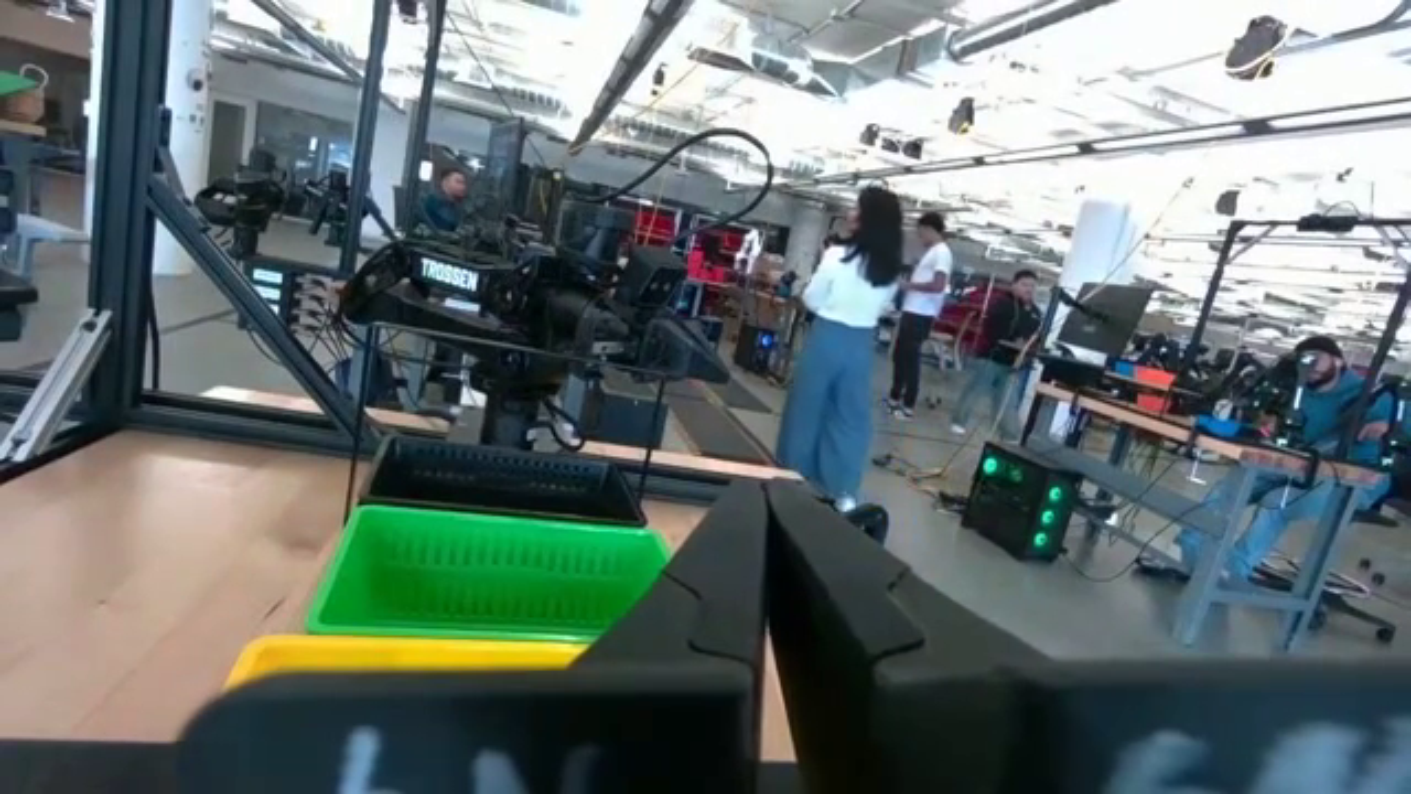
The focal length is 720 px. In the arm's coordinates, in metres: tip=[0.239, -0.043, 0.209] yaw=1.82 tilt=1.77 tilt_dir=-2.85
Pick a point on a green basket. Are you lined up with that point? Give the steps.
Green basket: at (490, 567)
Where the gripper would land if lowered straight down: below the image
Gap right in the image ≈ -0.096 m
Gap up in the image ≈ 0.243 m
Image right, in the arm's axes = (cos(yaw), sin(yaw)) = (cos(1.82), sin(1.82)) = (-0.247, 0.969)
Image up, in the arm's axes = (-sin(yaw), cos(yaw)) = (-0.969, -0.247)
Move = gap right × image right + gap up × image up = -0.096 × (-0.247, 0.969) + 0.243 × (-0.969, -0.247) = (-0.212, -0.153) m
New position = tip + move = (0.239, -0.043) + (-0.212, -0.153) = (0.027, -0.196) m
Distance to move = √((-0.212)² + (-0.153)²) = 0.261 m
Lined up (within 0.02 m)? 0.261 ≥ 0.02, so no
